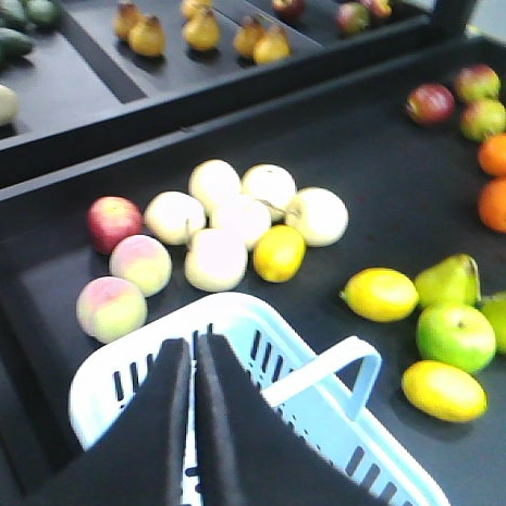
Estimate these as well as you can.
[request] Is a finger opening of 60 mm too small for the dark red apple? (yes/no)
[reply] Yes
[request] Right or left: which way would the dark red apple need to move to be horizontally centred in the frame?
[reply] Right
